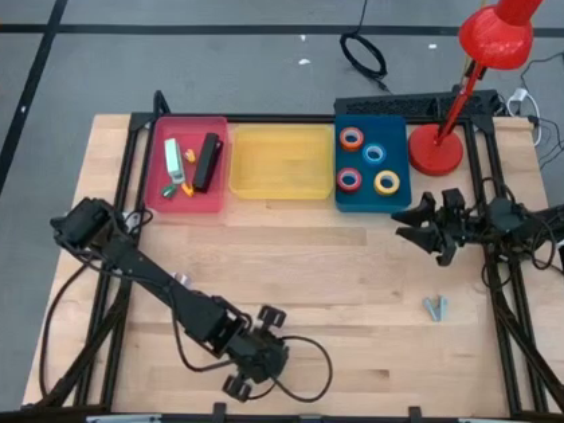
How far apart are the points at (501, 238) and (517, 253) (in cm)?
5.8
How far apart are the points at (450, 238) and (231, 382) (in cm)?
49.0
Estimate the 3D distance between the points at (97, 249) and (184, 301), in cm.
31.7
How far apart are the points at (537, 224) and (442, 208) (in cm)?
18.2
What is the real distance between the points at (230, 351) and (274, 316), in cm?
14.7
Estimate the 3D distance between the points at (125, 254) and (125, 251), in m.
0.004
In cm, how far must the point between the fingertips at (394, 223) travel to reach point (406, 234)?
3.6
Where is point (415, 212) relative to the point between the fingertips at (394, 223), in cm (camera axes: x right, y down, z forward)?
4.8, -2.1, 1.6
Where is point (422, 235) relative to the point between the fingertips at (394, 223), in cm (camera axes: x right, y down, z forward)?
5.0, 2.1, -2.7
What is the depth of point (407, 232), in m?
0.85
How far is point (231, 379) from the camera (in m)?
0.80
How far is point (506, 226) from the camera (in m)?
0.78
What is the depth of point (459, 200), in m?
0.82
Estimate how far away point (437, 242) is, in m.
0.83
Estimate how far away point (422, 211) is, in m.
0.89
